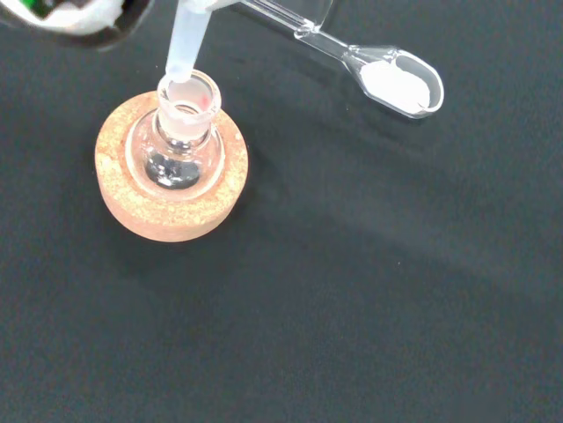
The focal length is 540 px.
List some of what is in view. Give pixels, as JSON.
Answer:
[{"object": "clear plastic spoon", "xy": [387, 79]}]

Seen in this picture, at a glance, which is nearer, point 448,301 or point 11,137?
point 11,137

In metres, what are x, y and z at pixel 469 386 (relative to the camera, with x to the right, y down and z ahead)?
(0.109, 0.102, 0.318)

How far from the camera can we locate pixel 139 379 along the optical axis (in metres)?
0.273

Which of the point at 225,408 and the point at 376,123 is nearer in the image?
the point at 225,408

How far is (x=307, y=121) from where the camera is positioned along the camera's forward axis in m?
0.342

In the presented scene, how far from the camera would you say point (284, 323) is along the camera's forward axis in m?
0.300

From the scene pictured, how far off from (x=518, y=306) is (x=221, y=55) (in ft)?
0.806

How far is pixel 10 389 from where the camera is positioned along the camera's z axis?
0.843ft

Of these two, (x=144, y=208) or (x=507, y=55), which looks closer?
(x=144, y=208)

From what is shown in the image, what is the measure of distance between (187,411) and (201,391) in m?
0.011

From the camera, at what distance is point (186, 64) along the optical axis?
0.217m

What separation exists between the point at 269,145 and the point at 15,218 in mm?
146

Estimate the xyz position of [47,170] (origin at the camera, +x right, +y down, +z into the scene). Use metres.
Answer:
(-0.127, -0.022, 0.291)

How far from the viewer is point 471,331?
1.080 feet

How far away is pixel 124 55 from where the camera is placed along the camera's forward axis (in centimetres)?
32.2

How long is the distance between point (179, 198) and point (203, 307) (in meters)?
0.062

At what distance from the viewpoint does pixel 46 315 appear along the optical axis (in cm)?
27.0
